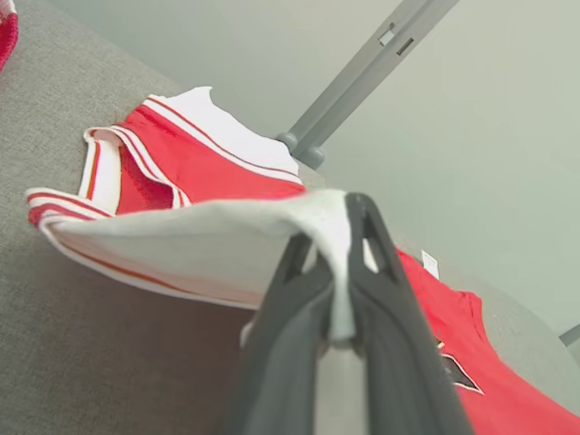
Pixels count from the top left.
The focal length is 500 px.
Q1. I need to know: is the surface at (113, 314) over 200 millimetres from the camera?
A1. yep

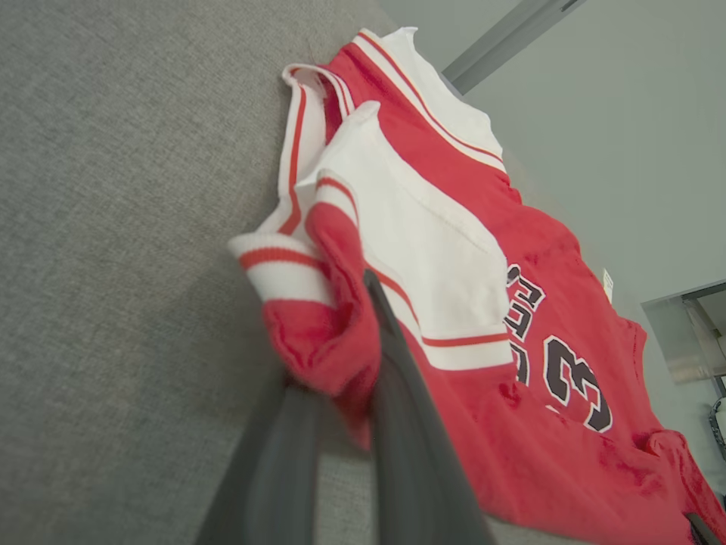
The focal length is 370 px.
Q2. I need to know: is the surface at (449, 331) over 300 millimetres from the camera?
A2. nope

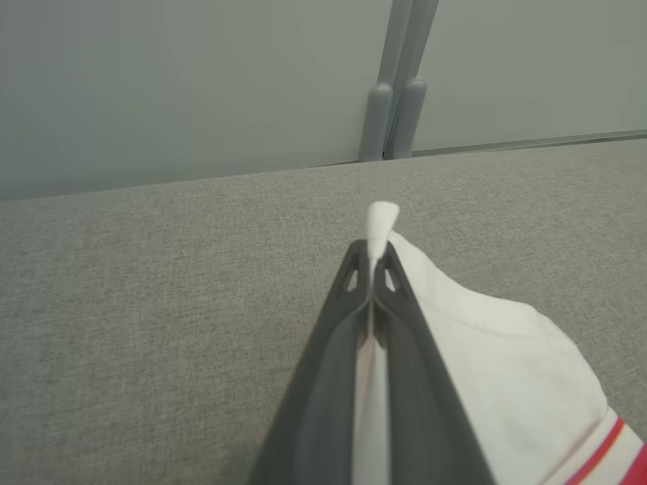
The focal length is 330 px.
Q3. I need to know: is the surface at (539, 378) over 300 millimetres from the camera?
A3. nope

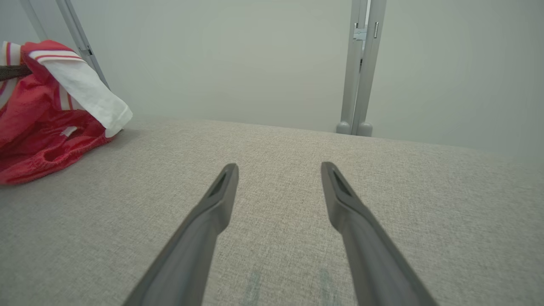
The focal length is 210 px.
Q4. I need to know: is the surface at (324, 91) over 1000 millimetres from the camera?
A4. nope

